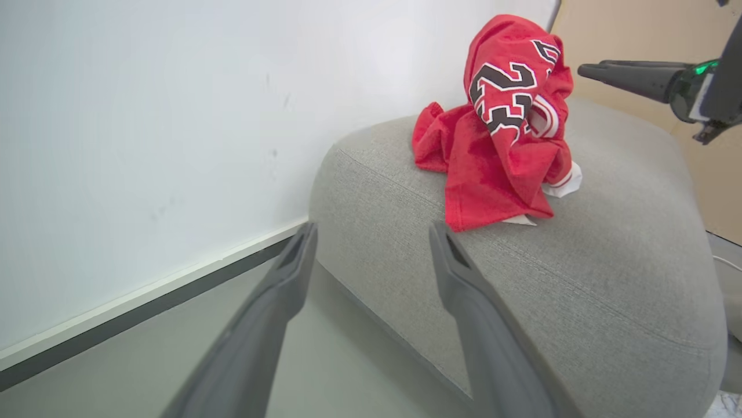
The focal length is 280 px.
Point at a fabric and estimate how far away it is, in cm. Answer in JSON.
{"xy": [480, 155], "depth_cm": 30.5}
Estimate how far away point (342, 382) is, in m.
0.470
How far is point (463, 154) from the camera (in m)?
0.318
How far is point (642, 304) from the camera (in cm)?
25.3
